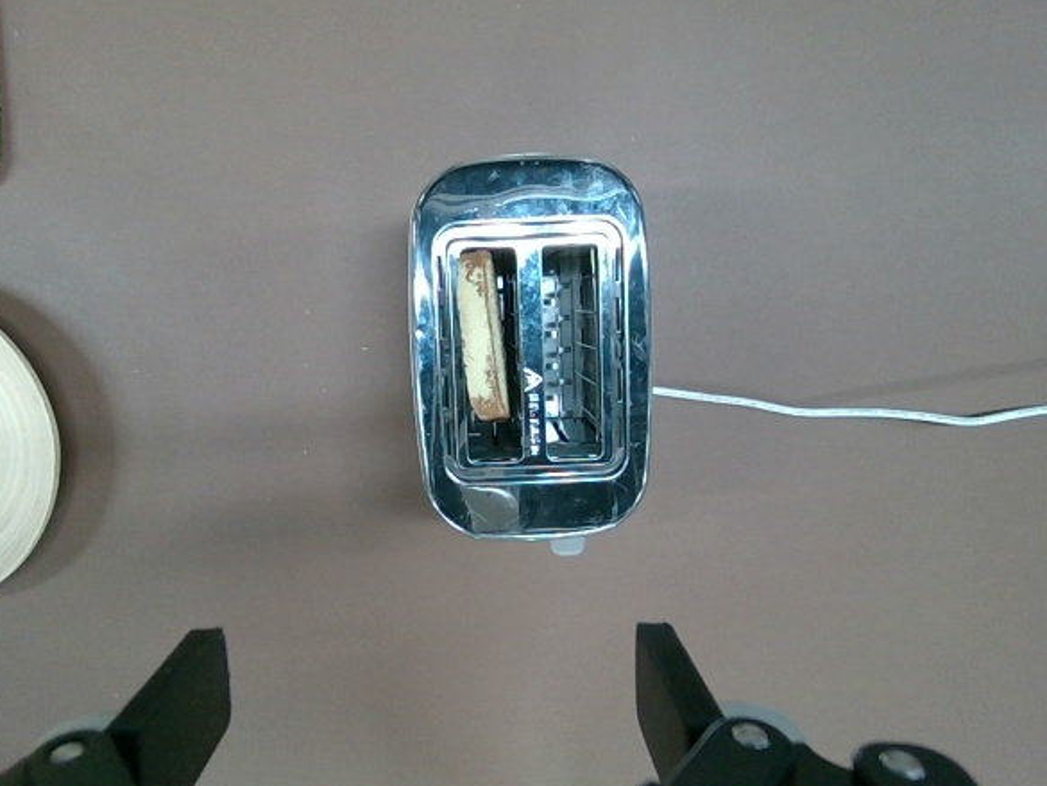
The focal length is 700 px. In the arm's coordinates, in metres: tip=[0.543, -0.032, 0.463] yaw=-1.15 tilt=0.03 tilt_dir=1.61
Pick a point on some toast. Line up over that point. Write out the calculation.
Toast: at (482, 333)
Where the gripper would land: (471, 429)
Gap right in the image ~ 0.009 m
Gap up in the image ~ 0.064 m
Image right, in the arm's axes = (cos(yaw), sin(yaw)) = (cos(-1.15), sin(-1.15)) = (0.408, -0.913)
Image up, in the arm's axes = (-sin(yaw), cos(yaw)) = (0.913, 0.408)
Move = gap right * image right + gap up * image up = 0.009 * (0.408, -0.913) + 0.064 * (0.913, 0.408) = (0.062, 0.018) m
Target = tip + move = (0.543, -0.032) + (0.062, 0.018) = (0.605, -0.014) m
Length of the move = sqrt(0.062**2 + 0.018**2) = 0.065 m
Lined up to begin with (within 0.02 m)? 0.065 >= 0.02, so no
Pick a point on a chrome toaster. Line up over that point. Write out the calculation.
Chrome toaster: at (528, 194)
Where the gripper would land: (471, 429)
Gap right in the image ~ 0.037 m
Gap up in the image ~ 0.149 m
Image right, in the arm's axes = (cos(yaw), sin(yaw)) = (cos(-1.15), sin(-1.15)) = (0.408, -0.913)
Image up, in the arm's axes = (-sin(yaw), cos(yaw)) = (0.913, 0.408)
Move = gap right * image right + gap up * image up = 0.037 * (0.408, -0.913) + 0.149 * (0.913, 0.408) = (0.151, 0.027) m
Target = tip + move = (0.543, -0.032) + (0.151, 0.027) = (0.694, -0.005) m
Length of the move = sqrt(0.151**2 + 0.027**2) = 0.153 m
Lined up to begin with (within 0.02 m)? 0.153 >= 0.02, so no
